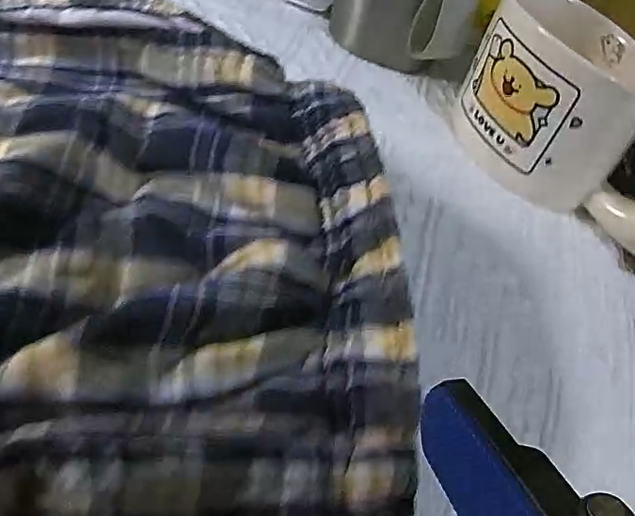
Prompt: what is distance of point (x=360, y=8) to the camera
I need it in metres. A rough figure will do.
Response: 0.30

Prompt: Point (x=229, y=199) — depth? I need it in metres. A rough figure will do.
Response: 0.18

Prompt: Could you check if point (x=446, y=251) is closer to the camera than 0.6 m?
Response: Yes.

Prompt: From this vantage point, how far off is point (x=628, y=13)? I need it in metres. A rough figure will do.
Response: 0.51

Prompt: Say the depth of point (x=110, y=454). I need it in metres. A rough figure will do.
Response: 0.12

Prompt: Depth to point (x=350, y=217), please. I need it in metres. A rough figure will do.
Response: 0.17

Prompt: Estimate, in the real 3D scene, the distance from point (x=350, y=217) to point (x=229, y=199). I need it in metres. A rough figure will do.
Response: 0.04

